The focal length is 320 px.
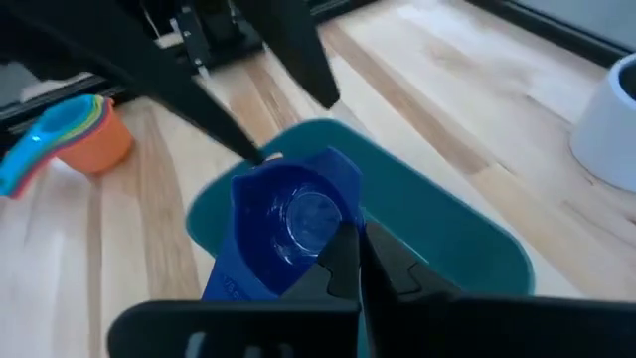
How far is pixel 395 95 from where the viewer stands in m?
0.403

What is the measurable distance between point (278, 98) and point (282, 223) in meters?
0.336

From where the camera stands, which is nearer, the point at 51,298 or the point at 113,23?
the point at 113,23

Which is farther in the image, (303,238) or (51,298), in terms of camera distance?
(51,298)

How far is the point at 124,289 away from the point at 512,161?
1.280 feet

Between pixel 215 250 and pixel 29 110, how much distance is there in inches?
18.51

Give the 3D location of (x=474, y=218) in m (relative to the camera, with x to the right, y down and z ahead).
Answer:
(0.095, 0.023, 0.201)

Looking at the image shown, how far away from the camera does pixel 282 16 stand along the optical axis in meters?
0.095

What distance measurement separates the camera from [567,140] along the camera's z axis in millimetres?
318

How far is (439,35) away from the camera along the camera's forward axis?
466 millimetres

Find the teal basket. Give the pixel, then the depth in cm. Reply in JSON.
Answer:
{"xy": [467, 248], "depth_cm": 22.0}

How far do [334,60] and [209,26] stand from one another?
0.668 ft

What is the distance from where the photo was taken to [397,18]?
0.515 metres

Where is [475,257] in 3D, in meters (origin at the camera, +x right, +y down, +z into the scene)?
(0.103, 0.051, 0.216)

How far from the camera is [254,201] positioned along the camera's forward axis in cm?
12.7

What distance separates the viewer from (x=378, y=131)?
370 mm

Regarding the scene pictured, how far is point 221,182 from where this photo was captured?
25.3 cm

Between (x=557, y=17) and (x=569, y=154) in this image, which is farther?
(x=557, y=17)
